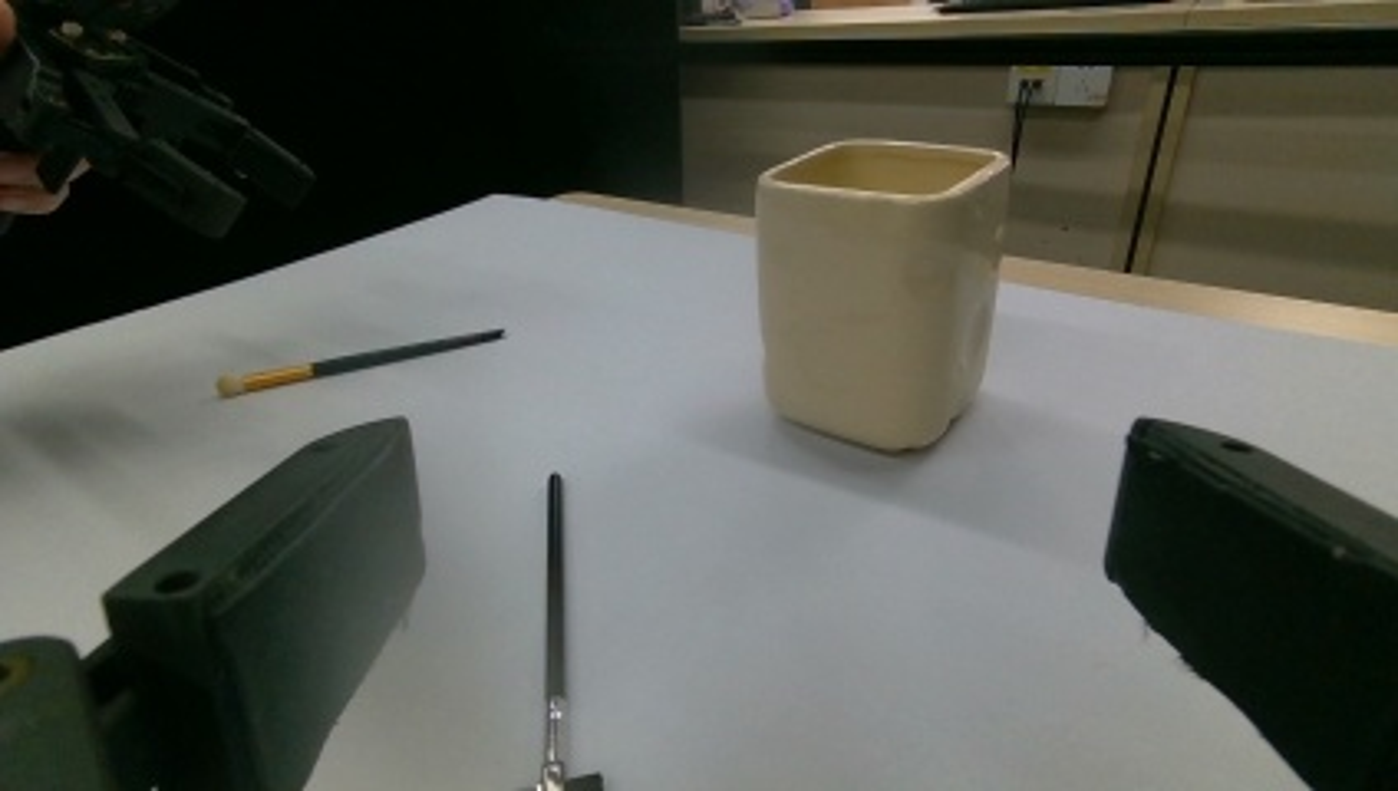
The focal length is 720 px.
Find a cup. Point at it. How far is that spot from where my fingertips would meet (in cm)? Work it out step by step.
Where the fingertips would meet: pixel (755, 435), depth ≈ 11.2 cm
Cup: pixel (881, 209), depth ≈ 24.4 cm
Ahead = object depth - fingertip depth = 24.4 - 11.2 = 13.2 cm
Right of the fingertips ≈ 5.4 cm
Down from the fingertips ≈ -6.9 cm
Distance = √(ahead² + right² + down²) = √(13.2² + 5.4² + (-6.9)²) = 15.8 cm
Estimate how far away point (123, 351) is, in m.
0.463
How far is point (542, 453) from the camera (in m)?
0.322
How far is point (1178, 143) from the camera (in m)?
1.231
